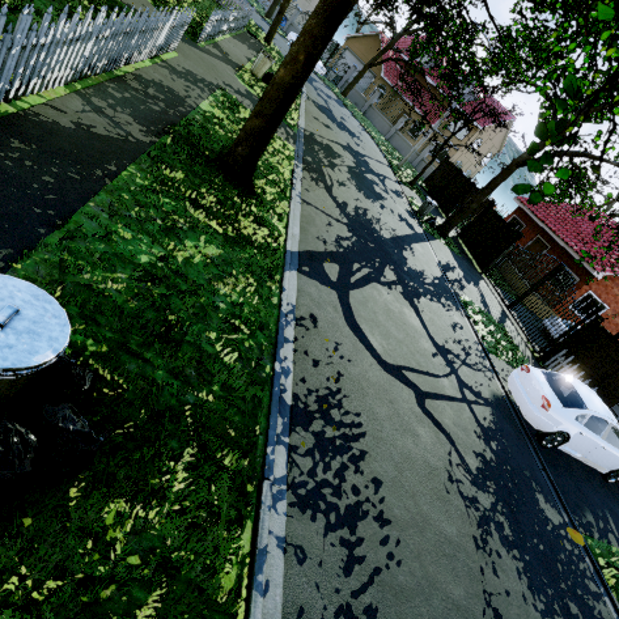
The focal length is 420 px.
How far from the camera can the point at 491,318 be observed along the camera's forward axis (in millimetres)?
14999

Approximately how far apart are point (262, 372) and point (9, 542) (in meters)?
2.97

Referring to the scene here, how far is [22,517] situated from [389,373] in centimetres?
553

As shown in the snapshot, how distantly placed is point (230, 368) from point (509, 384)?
8.08m

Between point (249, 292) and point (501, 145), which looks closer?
point (249, 292)

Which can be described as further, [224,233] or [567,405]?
[567,405]

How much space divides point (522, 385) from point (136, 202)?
9.18 m

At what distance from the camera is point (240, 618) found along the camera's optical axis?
10.1 feet

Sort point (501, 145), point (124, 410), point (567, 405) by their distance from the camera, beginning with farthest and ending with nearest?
1. point (501, 145)
2. point (567, 405)
3. point (124, 410)

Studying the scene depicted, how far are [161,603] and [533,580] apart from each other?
5.43m

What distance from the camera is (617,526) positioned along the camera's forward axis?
357 inches

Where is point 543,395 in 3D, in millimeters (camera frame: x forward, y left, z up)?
(9310, -5411, -1984)

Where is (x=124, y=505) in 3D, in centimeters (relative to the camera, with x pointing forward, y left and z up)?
(308, 130, -139)

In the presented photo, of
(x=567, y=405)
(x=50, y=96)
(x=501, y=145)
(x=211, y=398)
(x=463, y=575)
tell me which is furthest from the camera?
(x=501, y=145)

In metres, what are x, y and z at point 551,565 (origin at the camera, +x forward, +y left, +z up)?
(6.37, -3.82, -4.03)

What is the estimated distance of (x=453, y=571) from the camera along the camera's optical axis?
4888mm

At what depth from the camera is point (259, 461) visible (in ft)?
13.7

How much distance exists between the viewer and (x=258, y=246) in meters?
7.12

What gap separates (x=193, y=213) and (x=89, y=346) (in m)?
3.21

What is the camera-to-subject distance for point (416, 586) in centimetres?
438

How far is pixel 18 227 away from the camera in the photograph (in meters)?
4.17

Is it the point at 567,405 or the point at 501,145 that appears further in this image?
the point at 501,145

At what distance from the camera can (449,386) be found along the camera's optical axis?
28.1ft
